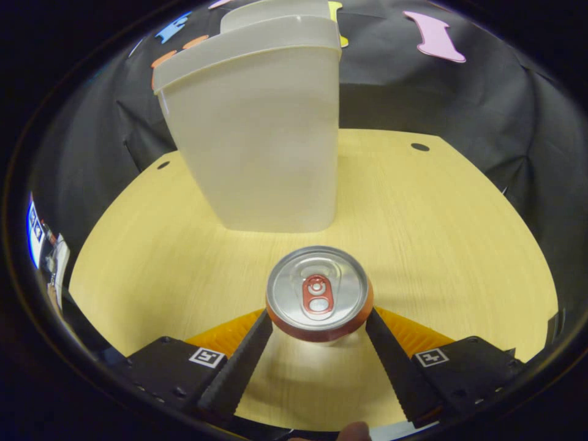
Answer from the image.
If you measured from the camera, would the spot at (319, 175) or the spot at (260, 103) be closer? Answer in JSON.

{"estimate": "spot at (260, 103)"}

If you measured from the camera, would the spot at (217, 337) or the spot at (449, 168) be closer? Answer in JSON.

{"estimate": "spot at (217, 337)"}

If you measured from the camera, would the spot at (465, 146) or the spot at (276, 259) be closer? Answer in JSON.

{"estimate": "spot at (276, 259)"}

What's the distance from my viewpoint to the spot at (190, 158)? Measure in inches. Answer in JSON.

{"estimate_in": 7.8}

